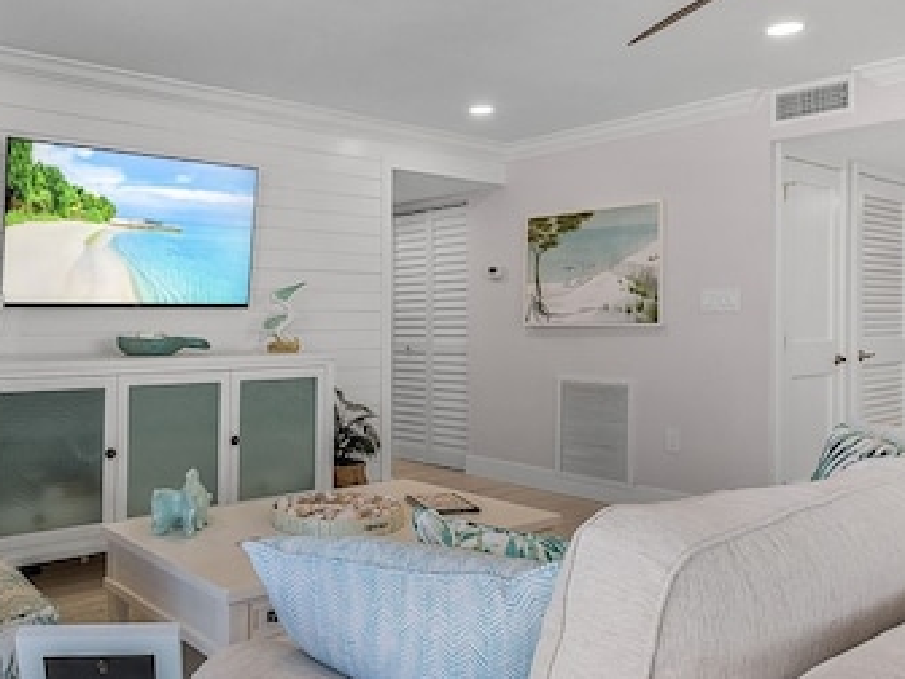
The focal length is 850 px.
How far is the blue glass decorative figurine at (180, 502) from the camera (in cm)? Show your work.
Endpoints: (189, 469), (189, 536)
Real size ~ 21.1 cm
Size in the image = 536 - 469 = 67 px
Depth = focal length * real size / size in the image = 850 * 21.1 / 67 = 267.7 cm
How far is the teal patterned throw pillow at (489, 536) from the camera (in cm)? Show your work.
Endpoints: (411, 521), (564, 556)
Real size ~ 24.1 cm
Size in the image = sqrt((564 - 411)**2 + (556 - 521)**2) = 157 px
Depth = focal length * real size / size in the image = 850 * 24.1 / 157 = 130.5 cm
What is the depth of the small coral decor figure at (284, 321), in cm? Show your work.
Endpoints: (286, 285), (280, 353)
Real size ~ 37.2 cm
Size in the image = sqrt((286 - 280)**2 + (353 - 285)**2) = 68 px
Depth = focal length * real size / size in the image = 850 * 37.2 / 68 = 465.0 cm
